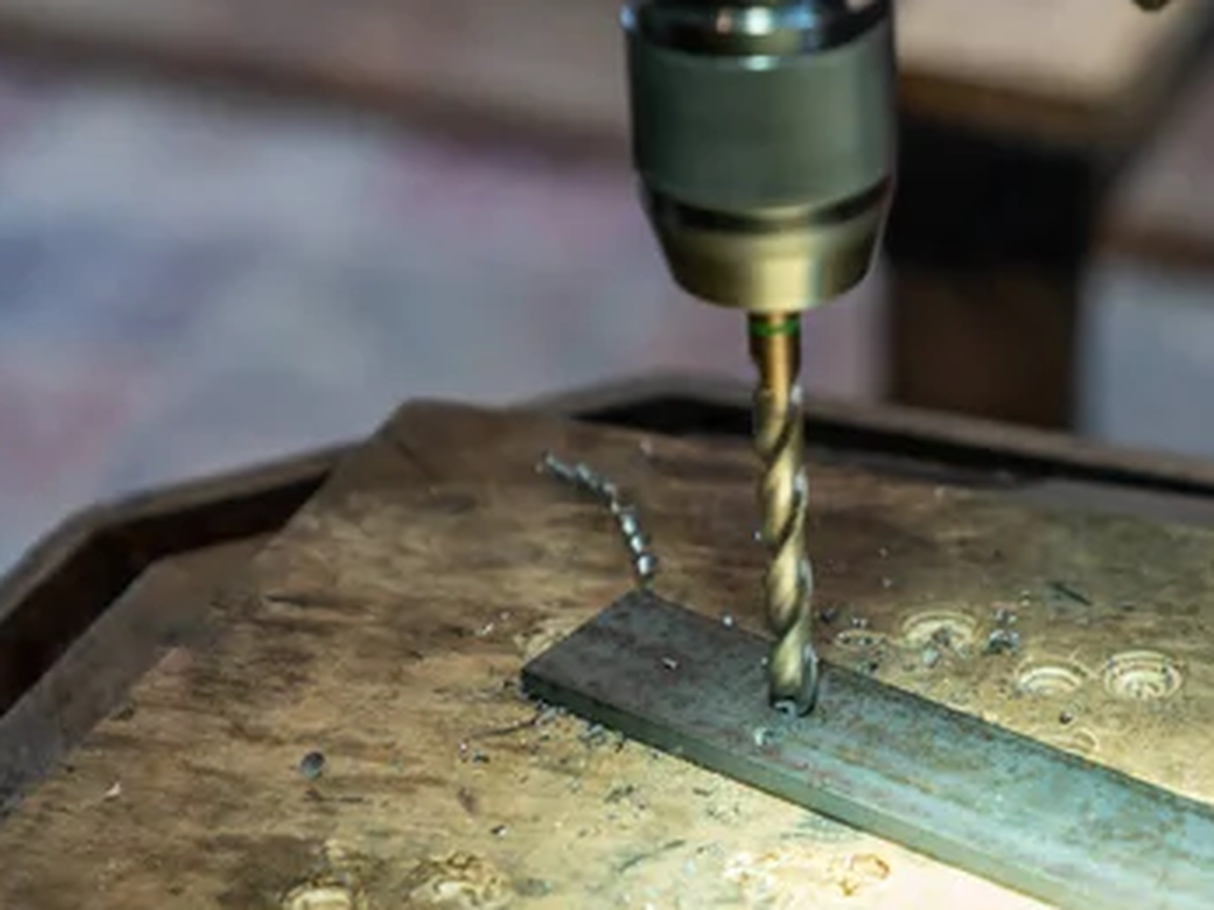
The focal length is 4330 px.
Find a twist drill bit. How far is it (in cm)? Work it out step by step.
Location: (785, 509)
Edges: (774, 313), (795, 712)
Size in pixels = sqrt((795 - 774)**2 + (712 - 313)**2) = 400 px
Actual size ~ 8.5 cm
Depth = focal length * actual size / size in pixels = 4330 * 8.5 / 400 = 92.0 cm
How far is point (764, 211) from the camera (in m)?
0.837
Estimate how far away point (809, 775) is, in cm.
93.0
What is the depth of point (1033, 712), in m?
0.963
